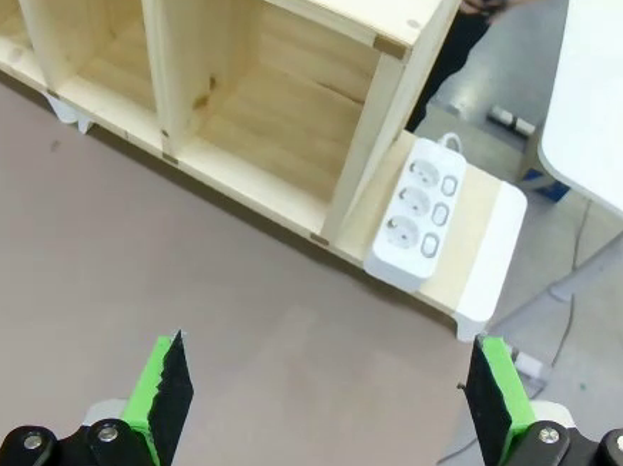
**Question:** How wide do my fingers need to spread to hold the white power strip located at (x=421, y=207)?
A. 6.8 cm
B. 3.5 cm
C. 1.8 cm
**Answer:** A

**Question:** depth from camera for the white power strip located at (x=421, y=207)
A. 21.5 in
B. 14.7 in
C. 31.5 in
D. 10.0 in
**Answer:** A

